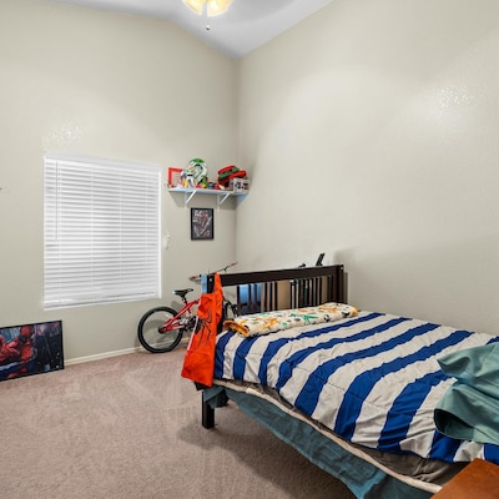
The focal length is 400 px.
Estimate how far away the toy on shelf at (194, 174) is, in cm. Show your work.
Edges: (195, 158), (195, 188)
Real size ≈ 29.7 cm
Size in pixels = 188 - 158 = 30 px
Distance = focal length * real size / size in pixels = 400 * 29.7 / 30 = 396.0 cm
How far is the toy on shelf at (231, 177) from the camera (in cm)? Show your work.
Edges: (217, 177), (248, 177)
Real size ≈ 32.5 cm
Size in pixels = 248 - 217 = 31 px
Distance = focal length * real size / size in pixels = 400 * 32.5 / 31 = 419.4 cm
